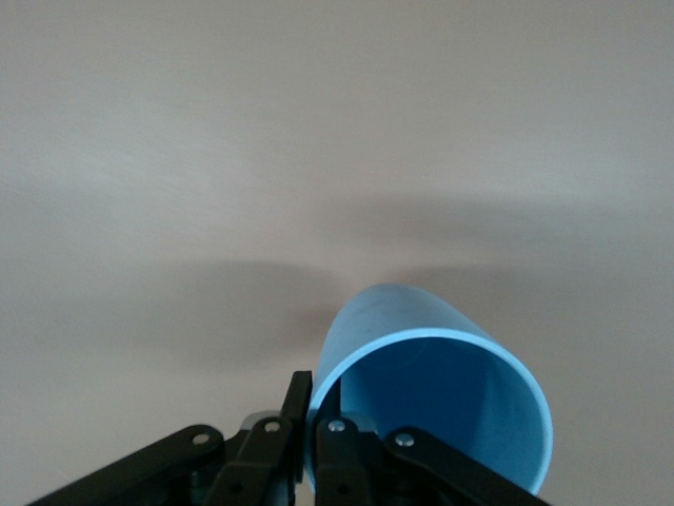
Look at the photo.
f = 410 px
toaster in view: NO.
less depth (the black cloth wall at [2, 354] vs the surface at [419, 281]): Not found.
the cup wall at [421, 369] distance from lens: 8.7 in.
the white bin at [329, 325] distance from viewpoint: Can't see any white bin.
